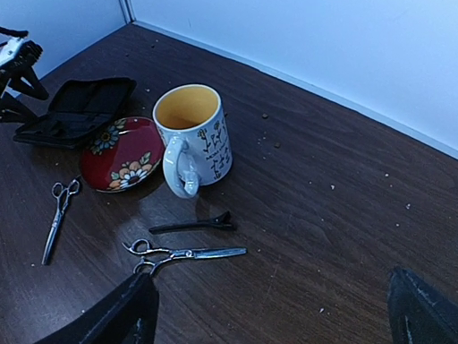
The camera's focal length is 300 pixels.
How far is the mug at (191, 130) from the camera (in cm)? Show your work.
Actual size ≈ 13.6 cm
Edge pixels: (183, 86), (202, 185)
Size in pixels = √((202 − 183)² + (185 − 86)²) = 101 px
Depth = focal length × actual size / size in pixels = 300 × 13.6 / 101 = 40.4 cm
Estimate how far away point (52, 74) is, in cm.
67.5
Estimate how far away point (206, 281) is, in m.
0.329
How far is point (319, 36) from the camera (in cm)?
50.9
